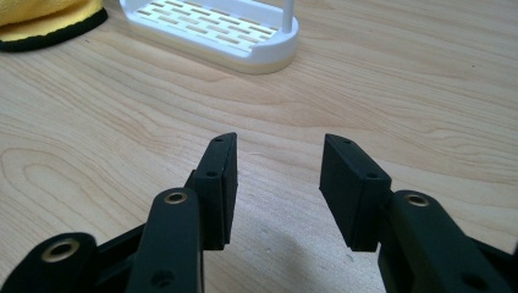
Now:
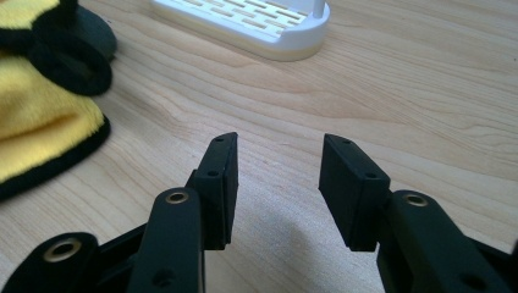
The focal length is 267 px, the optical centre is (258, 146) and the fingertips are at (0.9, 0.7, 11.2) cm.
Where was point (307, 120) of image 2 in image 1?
[278, 130]
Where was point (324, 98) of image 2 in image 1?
[295, 108]
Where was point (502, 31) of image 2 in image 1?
[461, 40]
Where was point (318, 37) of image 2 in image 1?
[290, 50]
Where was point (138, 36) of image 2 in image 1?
[116, 54]
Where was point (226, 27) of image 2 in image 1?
[201, 44]
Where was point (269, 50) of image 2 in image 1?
[242, 64]
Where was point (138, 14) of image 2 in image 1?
[116, 33]
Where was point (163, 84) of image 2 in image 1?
[139, 101]
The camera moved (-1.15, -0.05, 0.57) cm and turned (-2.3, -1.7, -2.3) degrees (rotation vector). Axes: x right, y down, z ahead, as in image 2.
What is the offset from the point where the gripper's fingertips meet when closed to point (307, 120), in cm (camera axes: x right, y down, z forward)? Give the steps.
Match in image 1: (278, 130)
Lens distortion: small
With the camera's turn undone = (278, 130) rotated by (2.3, 1.7, 2.3) degrees = (287, 120)
Shift in x = 287 - 307 = -20 px
Pixels from centre = 287 - 258 = 29 px
Depth = (focal length * move right - pixels from centre * move ahead) / shift = (267 * (-1.15) - 29 * 0.57) / (-20) = (-307.05 - 16.53) / (-20) = -323.58 / (-20) = 16.2 cm
Right of the camera = (x - centre x) * depth / focal length = (307 - 258) * 16.2 / 267 = 3.0 cm
Down from the camera = (y - centre y) * depth / focal length = (120 - 146) * 16.2 / 267 = -1.6 cm
Offset = (right, down, depth) - fingertips = (3.0, -1.6, 16.2) - (0.9, 0.7, 11.2) = (2.1, -2.3, 5.0) cm
Between the fingers? no
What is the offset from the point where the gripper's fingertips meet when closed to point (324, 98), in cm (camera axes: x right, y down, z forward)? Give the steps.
Match in image 1: (295, 108)
Lens distortion: small
With the camera's turn undone = (295, 108) rotated by (2.3, 1.7, 2.3) degrees = (305, 98)
Shift in x = 305 - 324 = -19 px
Pixels from centre = 305 - 258 = 47 px
Depth = (focal length * move right - pixels from centre * move ahead) / shift = (267 * (-1.15) - 47 * 0.57) / (-19) = (-307.05 - 26.79) / (-19) = -333.84 / (-19) = 17.6 cm
Right of the camera = (x - centre x) * depth / focal length = (324 - 258) * 17.6 / 267 = 4.4 cm
Down from the camera = (y - centre y) * depth / focal length = (98 - 146) * 17.6 / 267 = -3.2 cm
Offset = (right, down, depth) - fingertips = (4.4, -3.2, 17.6) - (0.9, 0.7, 11.2) = (3.5, -3.9, 6.4) cm
Between the fingers? no
